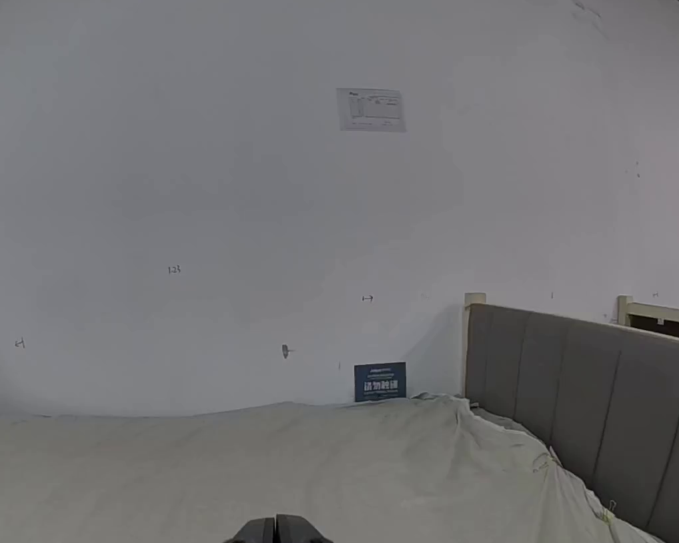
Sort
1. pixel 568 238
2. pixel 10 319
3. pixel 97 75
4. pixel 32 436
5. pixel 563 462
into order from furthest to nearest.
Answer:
pixel 568 238 > pixel 97 75 > pixel 10 319 > pixel 32 436 > pixel 563 462

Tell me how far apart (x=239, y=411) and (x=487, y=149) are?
1.259 meters

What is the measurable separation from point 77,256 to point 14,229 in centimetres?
31.5

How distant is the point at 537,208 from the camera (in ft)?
4.434

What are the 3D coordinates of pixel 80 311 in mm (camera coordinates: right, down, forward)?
(-865, 97, 1071)

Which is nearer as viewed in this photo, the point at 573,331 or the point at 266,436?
the point at 573,331

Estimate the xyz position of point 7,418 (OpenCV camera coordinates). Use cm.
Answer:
(-113.8, 44.7, 88.2)

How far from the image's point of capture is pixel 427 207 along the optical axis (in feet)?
4.184

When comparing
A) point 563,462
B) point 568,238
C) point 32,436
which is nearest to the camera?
point 563,462

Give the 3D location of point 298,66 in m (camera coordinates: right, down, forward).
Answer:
(-0.116, -0.722, 1.219)

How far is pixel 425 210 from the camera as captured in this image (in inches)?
50.18

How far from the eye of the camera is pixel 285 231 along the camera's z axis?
1.196 metres

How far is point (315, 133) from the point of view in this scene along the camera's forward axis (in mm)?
1221

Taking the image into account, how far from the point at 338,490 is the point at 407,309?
728 mm

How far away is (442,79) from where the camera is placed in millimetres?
1304

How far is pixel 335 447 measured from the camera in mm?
806

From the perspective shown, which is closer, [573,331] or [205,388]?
[573,331]

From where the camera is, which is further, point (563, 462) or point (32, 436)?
point (32, 436)

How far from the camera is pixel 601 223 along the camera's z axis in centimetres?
140.9

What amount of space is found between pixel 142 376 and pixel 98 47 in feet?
4.119

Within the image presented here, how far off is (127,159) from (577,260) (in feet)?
5.588

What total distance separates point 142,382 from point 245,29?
4.261ft

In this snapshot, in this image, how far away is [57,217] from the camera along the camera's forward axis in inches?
42.06
